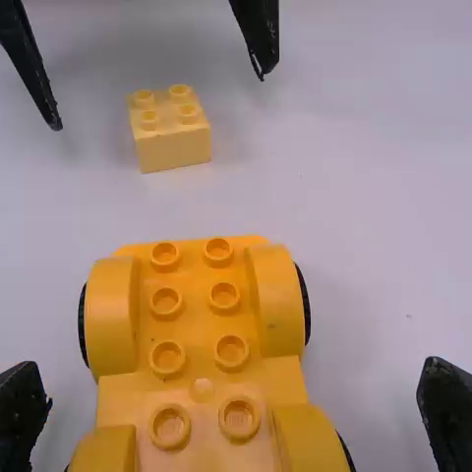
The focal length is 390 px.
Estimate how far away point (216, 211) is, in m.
0.17
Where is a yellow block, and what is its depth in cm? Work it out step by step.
Position in the image: (170, 125)
Edge pixels: (133, 133), (206, 120)
Size in the image = √((206 − 133)² + (133 − 120)²) = 74 px
Physical size ≈ 3.3 cm
Depth = focal length × physical size ÷ size in the image = 390 × 3.3 ÷ 74 = 17.4 cm
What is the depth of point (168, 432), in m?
0.09
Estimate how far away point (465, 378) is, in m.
0.08
